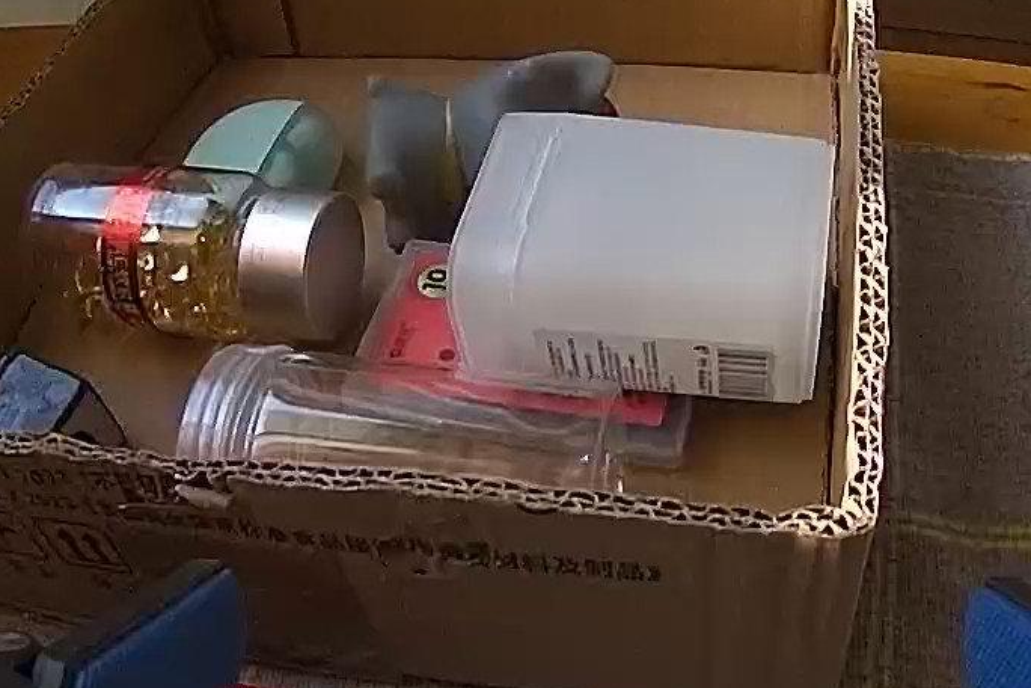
direction to move the grey figurine to reach the white plastic container at pixel <617, 254>, left or right: right
the on-screen vertical direction for getting the grey figurine to the white plastic container at pixel <617, 254> is down
